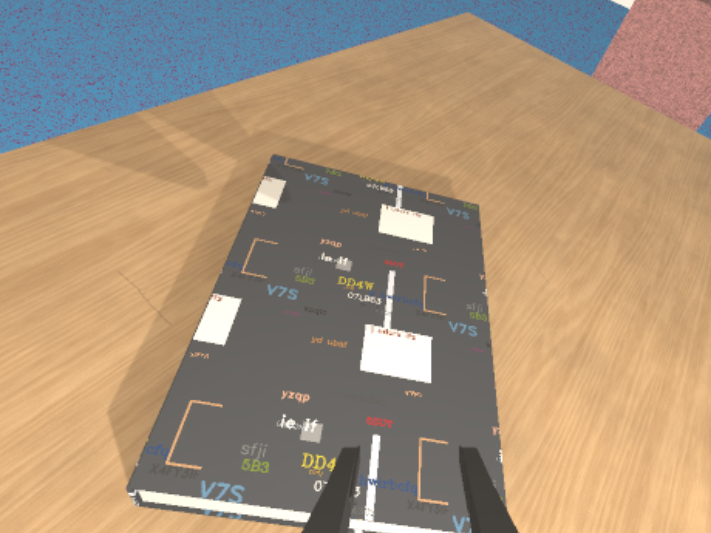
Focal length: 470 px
The spot at pixel <144, 25> appears at a camera distance of 178.8 centimeters.
The book near <336, 363> appears at a camera distance of 23.6 centimeters.
The spot at pixel <603, 306> appears at a camera distance of 33.3 centimeters.
The spot at pixel <478, 328> appears at a camera distance of 26.7 centimeters.
The spot at pixel <694, 116> appears at a camera distance of 157.1 centimeters.
The spot at pixel <597, 238> appears at a camera distance of 38.8 centimeters.
In camera coordinates, the spot at pixel <602, 470> has a depth of 24.6 centimeters.
